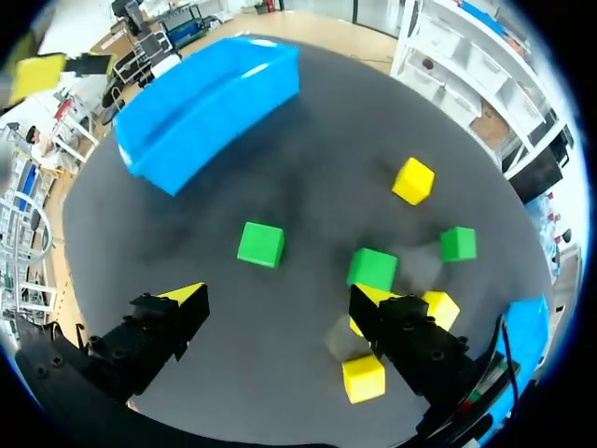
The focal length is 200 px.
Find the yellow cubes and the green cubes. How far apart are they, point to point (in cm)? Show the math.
Yellow cubes: pixel (412, 180), depth ~ 15.2 cm
Green cubes: pixel (259, 243), depth ~ 14.9 cm
Offset in the image plane ~ 14.6 cm
Depth offset = 15.2 - 14.9 = 0.3 cm
Total distance = sqrt(offset in the image plane**2 + depth offset**2) = sqrt(14.6**2 + 0.3**2) = 14.6 cm
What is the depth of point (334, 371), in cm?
13.3
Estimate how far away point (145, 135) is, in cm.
24.1
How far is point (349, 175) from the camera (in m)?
0.187
